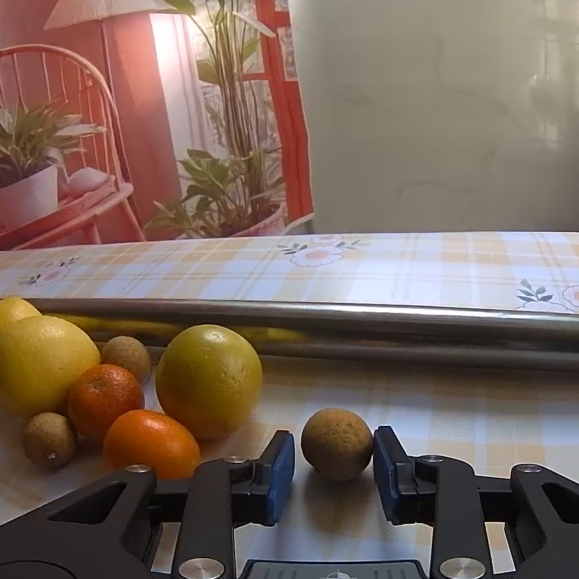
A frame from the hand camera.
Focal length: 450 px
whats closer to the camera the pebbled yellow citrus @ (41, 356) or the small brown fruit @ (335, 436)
small brown fruit
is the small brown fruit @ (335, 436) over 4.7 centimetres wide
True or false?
False.
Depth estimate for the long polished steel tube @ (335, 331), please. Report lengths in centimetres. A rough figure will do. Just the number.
20
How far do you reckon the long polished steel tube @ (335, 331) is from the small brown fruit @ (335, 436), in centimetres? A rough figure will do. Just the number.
8
